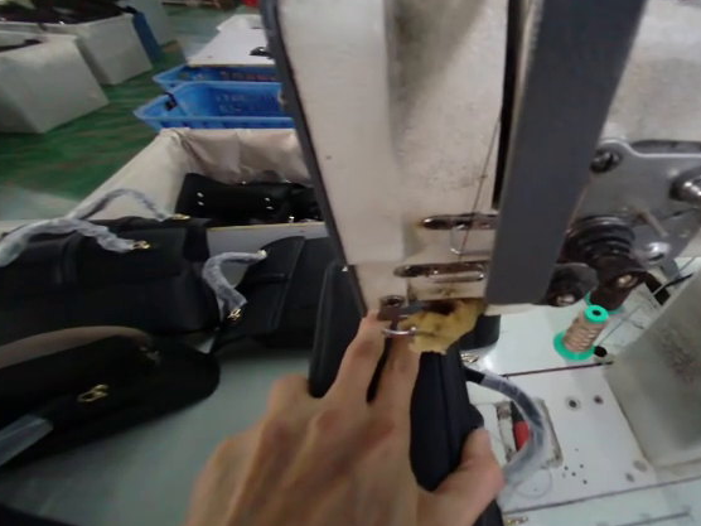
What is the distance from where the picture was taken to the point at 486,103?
8.0cm

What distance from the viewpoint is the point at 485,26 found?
2.74 inches

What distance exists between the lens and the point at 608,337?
553mm

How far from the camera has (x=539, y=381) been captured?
546 millimetres

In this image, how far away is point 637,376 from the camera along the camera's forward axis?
434 mm

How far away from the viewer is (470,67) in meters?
0.075

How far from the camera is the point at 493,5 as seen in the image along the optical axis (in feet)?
0.219

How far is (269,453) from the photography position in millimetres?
182

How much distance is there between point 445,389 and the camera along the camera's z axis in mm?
228
